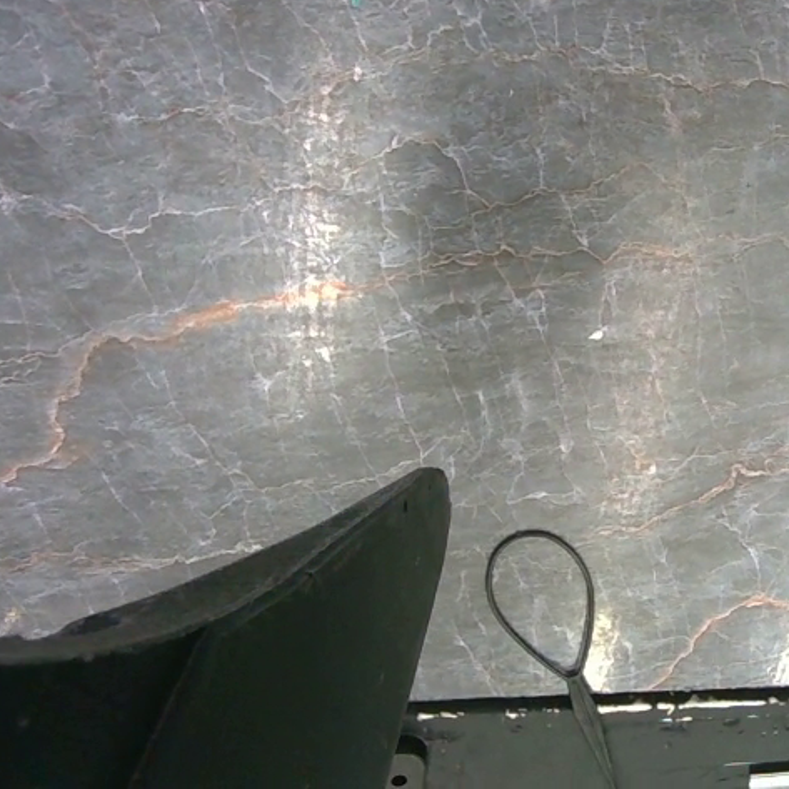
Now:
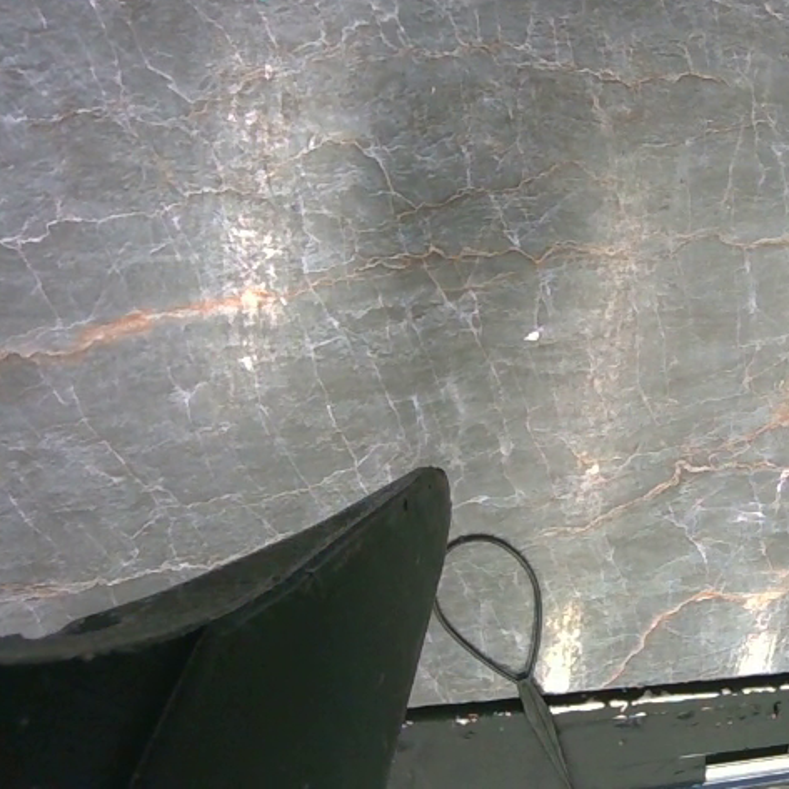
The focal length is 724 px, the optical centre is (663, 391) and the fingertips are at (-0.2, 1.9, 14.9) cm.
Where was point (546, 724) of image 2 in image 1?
[593, 723]
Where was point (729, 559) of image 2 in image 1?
[781, 566]
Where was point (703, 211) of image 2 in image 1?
[768, 215]
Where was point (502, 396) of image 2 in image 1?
[564, 393]
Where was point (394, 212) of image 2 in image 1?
[469, 211]
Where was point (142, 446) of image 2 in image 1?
[224, 430]
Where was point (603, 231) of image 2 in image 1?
[669, 233]
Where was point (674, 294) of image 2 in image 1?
[737, 297]
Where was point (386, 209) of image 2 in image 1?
[461, 207]
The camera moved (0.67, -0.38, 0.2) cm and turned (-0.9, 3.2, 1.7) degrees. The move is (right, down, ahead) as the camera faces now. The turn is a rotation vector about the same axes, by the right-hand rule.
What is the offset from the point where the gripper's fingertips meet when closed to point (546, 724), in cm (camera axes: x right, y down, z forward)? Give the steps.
Same point in image 1: (593, 723)
Lens distortion: small
Corrected for the turn = (593, 723) rotated by (0.9, -3.2, -1.7) degrees = (562, 714)
Shift in x = 562 - 546 = 16 px
Pixels from centre = 562 - 663 = -101 px
Depth = (focal length · move right - pixels from centre · move ahead) / shift = (724 · 0.67 - (-101) · 0.2) / 16 = (485.08 - (-20.2)) / 16 = 505.28 / 16 = 31.6 cm
Right of the camera ≈ -5.2 cm
Down from the camera ≈ 14.7 cm
From the fingertips = (right, down, depth) - fingertips = (-5.2, 14.7, 31.6) - (-0.2, 1.9, 14.9) = (-5.0, 12.8, 16.7) cm
If I closed now, would that point be between the fingertips? no
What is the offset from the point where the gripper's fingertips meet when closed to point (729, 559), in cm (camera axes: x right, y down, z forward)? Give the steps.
Same point in image 1: (781, 566)
Lens distortion: small
Corrected for the turn = (781, 566) rotated by (0.9, -3.2, -1.7) degrees = (744, 550)
Shift in x = 744 - 729 = 15 px
Pixels from centre = 744 - 663 = 81 px
Depth = (focal length · move right - pixels from centre · move ahead) / shift = (724 · 0.67 - 81 · 0.2) / 15 = (485.08 - 16.2) / 15 = 468.88 / 15 = 31.3 cm
Right of the camera = (x - centre x) · depth / focal length = (729 - 663) · 31.3 / 724 = 2.9 cm
Down from the camera = (y - centre y) · depth / focal length = (559 - 391) · 31.3 / 724 = 7.3 cm
From the fingertips = (right, down, depth) - fingertips = (2.9, 7.3, 31.3) - (-0.2, 1.9, 14.9) = (3.1, 5.4, 16.4) cm
If I closed now, would that point be between the fingertips? no
